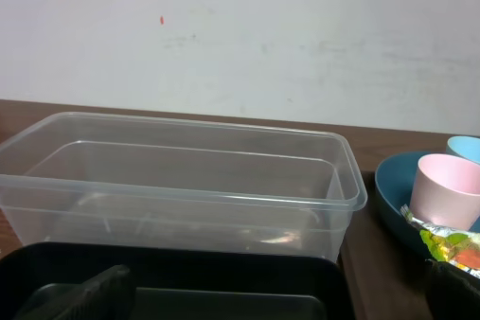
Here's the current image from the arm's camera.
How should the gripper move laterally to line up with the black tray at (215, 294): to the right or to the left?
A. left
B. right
A. left

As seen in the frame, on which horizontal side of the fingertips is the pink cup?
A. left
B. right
B. right

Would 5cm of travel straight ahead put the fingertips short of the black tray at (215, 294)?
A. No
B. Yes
B. Yes

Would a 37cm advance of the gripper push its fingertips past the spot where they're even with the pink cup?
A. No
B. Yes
B. Yes

